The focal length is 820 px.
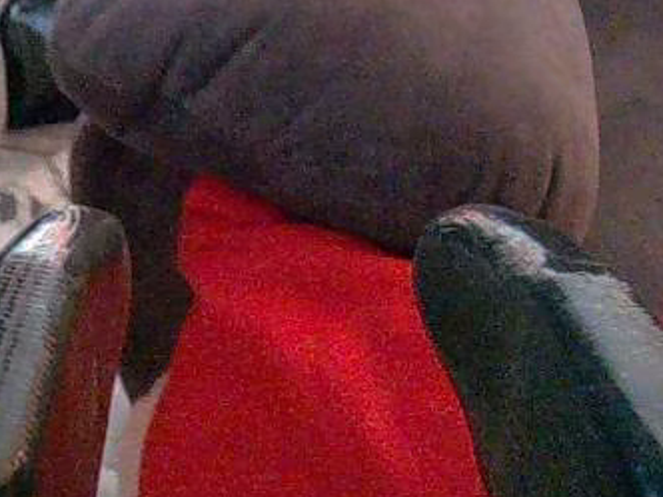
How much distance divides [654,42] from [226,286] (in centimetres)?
35.7

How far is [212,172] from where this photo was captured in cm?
34.2

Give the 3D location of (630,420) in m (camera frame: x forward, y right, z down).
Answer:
(0.066, 0.023, 0.013)

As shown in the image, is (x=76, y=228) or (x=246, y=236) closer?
(x=76, y=228)

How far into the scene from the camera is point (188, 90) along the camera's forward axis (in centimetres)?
31.5

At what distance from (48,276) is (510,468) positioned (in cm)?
5.1

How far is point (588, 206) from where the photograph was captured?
38.4 centimetres

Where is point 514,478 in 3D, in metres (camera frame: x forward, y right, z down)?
(0.087, 0.018, 0.023)

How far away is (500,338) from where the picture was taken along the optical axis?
0.287ft

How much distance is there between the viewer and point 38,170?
3.364ft

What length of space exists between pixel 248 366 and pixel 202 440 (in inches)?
1.68

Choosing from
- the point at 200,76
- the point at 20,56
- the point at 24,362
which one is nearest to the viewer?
the point at 24,362

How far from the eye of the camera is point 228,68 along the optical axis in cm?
31.0

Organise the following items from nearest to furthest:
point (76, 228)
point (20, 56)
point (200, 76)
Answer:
point (76, 228) → point (200, 76) → point (20, 56)

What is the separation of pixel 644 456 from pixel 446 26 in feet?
0.937

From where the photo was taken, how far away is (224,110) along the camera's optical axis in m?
0.316

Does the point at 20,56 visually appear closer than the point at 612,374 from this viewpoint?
No

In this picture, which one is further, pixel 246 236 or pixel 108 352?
pixel 246 236

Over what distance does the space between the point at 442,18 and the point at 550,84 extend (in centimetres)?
5.9

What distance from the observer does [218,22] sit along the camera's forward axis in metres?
0.305

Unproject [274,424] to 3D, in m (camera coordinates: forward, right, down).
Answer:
(0.336, -0.024, 0.072)

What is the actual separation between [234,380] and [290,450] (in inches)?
1.43

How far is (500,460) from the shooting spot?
3.58 inches
